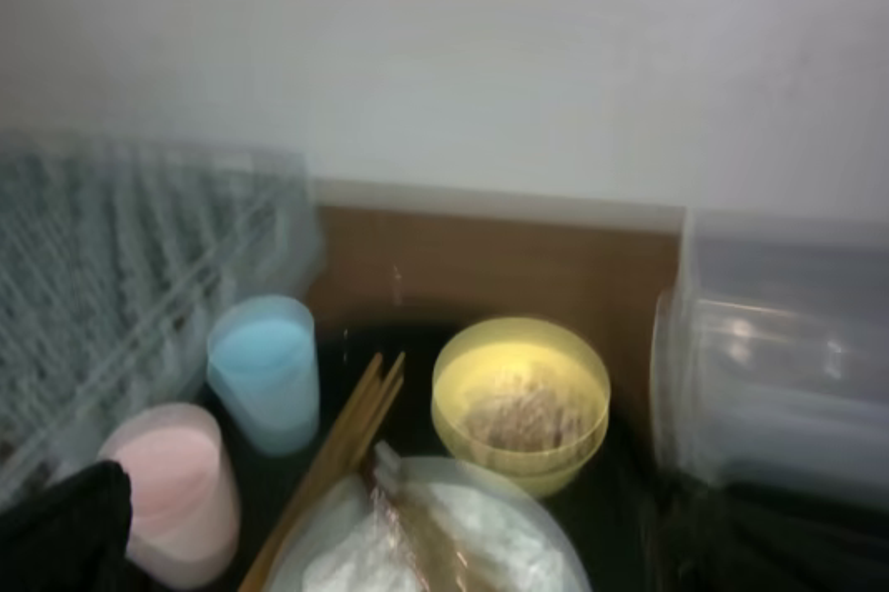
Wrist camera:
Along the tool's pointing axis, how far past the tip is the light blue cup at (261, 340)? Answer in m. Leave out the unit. 0.292
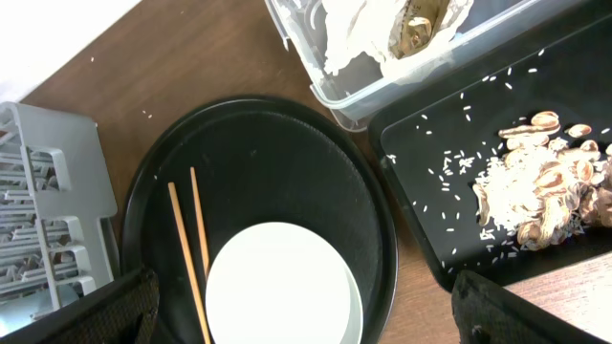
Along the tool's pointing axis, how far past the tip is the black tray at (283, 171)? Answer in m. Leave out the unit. 0.264
